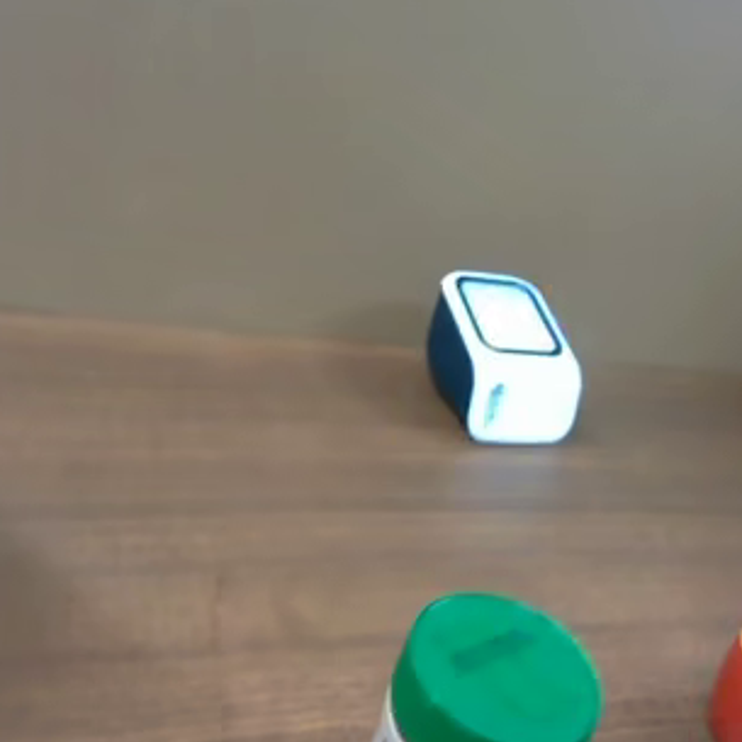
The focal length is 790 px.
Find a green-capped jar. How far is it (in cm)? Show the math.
Location: (497, 679)
Opposite edges: (390, 682), (599, 682)
Span in pixels = 599 − 390 = 209 px
Actual span ≈ 7.0 cm
Depth = focal length × actual span / span in pixels = 790 × 7.0 / 209 = 26.5 cm
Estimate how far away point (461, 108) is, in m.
0.617
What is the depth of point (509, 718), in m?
0.241
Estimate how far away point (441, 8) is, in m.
0.578
